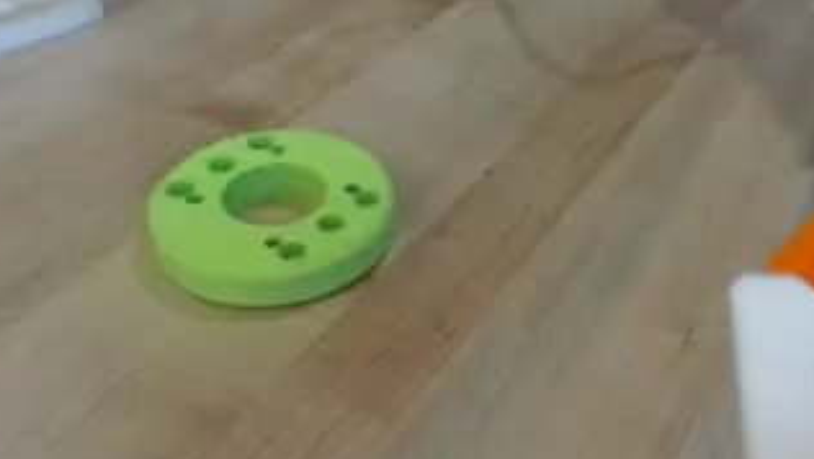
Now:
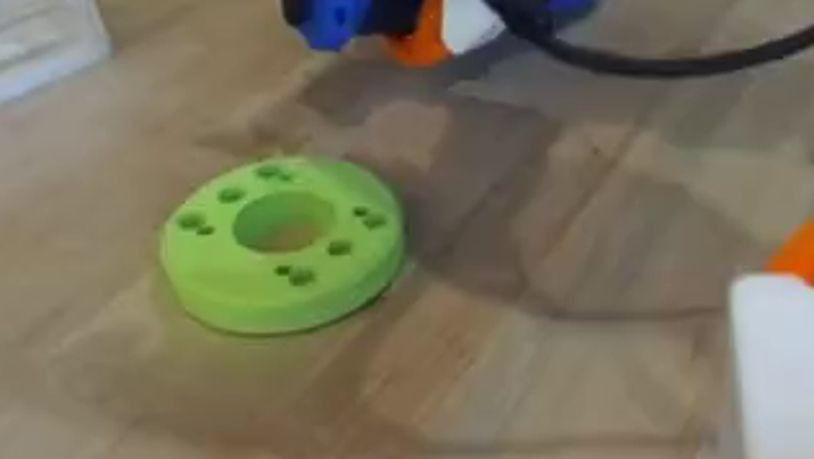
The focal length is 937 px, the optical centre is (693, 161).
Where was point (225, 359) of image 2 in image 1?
[208, 330]
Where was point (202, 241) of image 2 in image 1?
[190, 209]
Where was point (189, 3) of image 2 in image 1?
out of view
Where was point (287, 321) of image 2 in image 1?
[274, 294]
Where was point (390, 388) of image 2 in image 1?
[375, 367]
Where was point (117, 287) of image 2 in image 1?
[100, 251]
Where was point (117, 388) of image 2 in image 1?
[96, 353]
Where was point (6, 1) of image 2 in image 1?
out of view
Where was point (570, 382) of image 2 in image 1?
[557, 371]
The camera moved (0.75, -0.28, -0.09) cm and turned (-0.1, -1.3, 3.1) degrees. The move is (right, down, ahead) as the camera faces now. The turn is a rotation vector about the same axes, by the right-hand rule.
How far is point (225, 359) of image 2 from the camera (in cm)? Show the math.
In image 1: (208, 330)
Lens distortion: small
Without the rotation = (208, 330) rotated by (0.1, 1.3, -3.1) degrees = (244, 352)
Disparity in x = 244 - 225 = 19 px
Pixels from centre = 244 - 693 = -449 px
Depth = (focal length * move right - pixels from centre * move ahead) / disparity = (937 * 0.75 - (-449) * (-0.09)) / 19 = (702.75 - 40.41) / 19 = 662.34 / 19 = 34.9 cm
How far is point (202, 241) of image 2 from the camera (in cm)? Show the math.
In image 1: (190, 209)
Lens distortion: small
Without the rotation = (190, 209) rotated by (0.1, 1.3, -3.1) degrees = (220, 233)
Disparity in x = 220 - 202 = 18 px
Pixels from centre = 220 - 693 = -473 px
Depth = (focal length * move right - pixels from centre * move ahead) / disparity = (937 * 0.75 - (-473) * (-0.09)) / 18 = (702.75 - 42.57) / 18 = 660.18 / 18 = 36.7 cm
